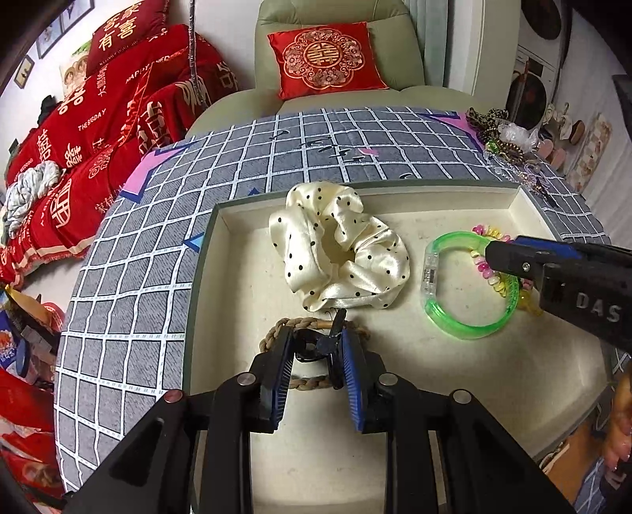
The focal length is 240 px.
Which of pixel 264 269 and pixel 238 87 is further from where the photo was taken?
pixel 238 87

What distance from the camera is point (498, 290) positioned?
146mm

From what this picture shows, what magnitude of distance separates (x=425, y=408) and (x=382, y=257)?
0.104 m

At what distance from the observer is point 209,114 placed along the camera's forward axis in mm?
555

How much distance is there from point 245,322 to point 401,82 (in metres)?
1.147

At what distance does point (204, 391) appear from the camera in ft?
0.376

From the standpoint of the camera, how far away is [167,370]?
13.9 cm

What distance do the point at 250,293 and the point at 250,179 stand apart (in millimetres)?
146

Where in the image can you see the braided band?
[311,381]

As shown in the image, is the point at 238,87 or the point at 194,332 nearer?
the point at 194,332

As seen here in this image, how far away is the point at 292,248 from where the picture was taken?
130 millimetres

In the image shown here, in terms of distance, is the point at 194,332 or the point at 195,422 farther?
the point at 194,332

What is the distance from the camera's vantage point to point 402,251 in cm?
15.9

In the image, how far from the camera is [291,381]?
0.129 m

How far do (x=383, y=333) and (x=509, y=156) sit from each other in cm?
34.4

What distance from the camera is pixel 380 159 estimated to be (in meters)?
0.253

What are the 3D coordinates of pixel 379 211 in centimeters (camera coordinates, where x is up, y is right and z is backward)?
(4.9, 5.1, -19.5)

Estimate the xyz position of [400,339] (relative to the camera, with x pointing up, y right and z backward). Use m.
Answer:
(-0.042, 0.050, -0.139)
